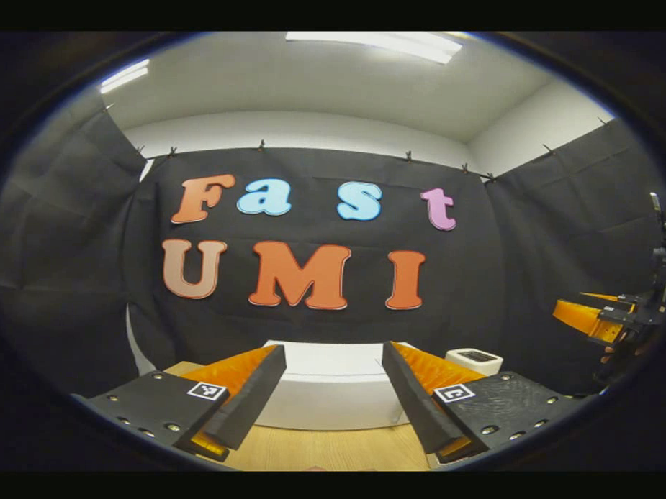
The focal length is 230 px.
Seen from the camera, pixel (307,290) lies at a depth of 85.0 centimetres.
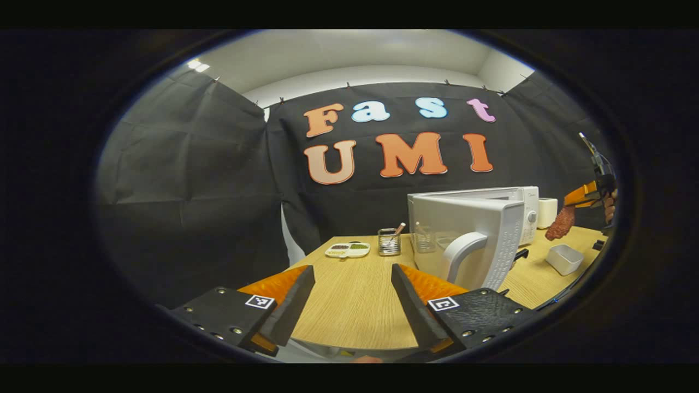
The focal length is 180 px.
Seen from the camera, pixel (360,331) lies at a depth of 20.9 centimetres.
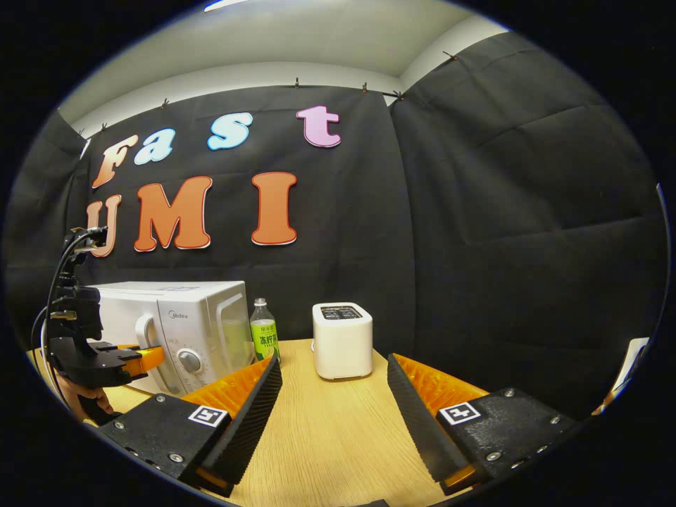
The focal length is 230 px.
Seen from the camera, pixel (382,310) lies at a depth of 79.8 centimetres.
